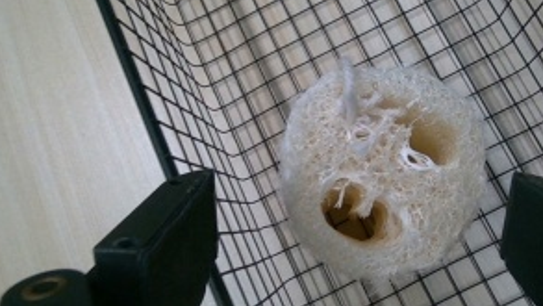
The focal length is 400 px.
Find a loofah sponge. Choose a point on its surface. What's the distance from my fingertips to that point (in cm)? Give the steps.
Where the fingertips would meet: pixel (351, 194), depth ≈ 11.2 cm
Loofah sponge: pixel (382, 167), depth ≈ 11.5 cm
Forward = object depth - fingertip depth = 11.5 - 11.2 = 0.3 cm
Right of the fingertips ≈ 0.9 cm
Down from the fingertips ≈ -0.7 cm
Distance = √(forward² + right² + down²) = √(0.3² + 0.9² + (-0.7)²) = 1.2 cm
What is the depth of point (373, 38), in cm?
20.3
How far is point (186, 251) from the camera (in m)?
0.080
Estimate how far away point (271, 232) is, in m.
0.196
